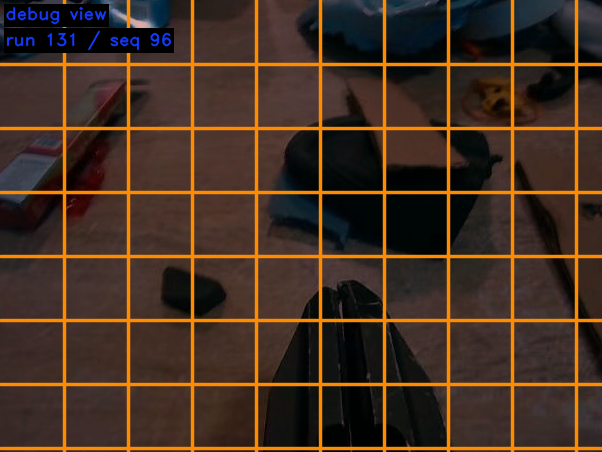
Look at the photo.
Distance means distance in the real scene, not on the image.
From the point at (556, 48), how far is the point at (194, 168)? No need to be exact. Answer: Approximately 0.29 meters
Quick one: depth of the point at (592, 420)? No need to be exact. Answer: Approximately 0.16 meters
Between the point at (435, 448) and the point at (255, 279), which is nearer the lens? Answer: The point at (435, 448)
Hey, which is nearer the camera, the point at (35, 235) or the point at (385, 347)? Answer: The point at (385, 347)
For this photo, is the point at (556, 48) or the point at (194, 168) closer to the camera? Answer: The point at (194, 168)
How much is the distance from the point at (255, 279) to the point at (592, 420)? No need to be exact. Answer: Approximately 0.15 meters
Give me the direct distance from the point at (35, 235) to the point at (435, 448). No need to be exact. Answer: Approximately 0.26 meters
